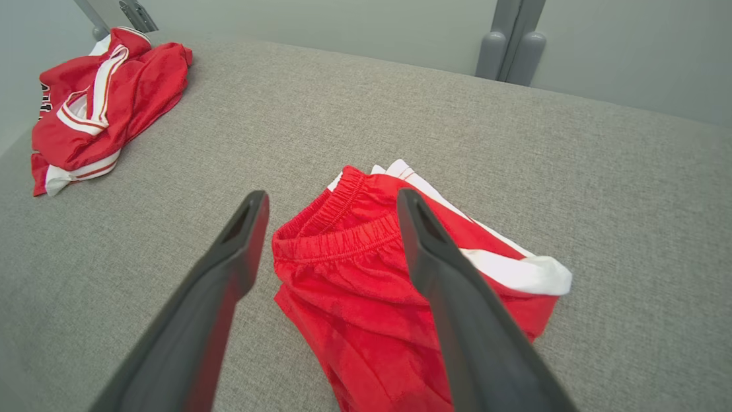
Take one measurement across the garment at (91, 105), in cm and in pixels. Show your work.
Real span ≈ 21.2 cm
Edge pixels: (31, 167), (151, 45)
Apparent span = √((151 − 31)² + (167 − 45)²) = 171 px
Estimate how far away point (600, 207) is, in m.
0.23
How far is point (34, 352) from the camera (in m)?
0.27
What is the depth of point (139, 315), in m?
0.26
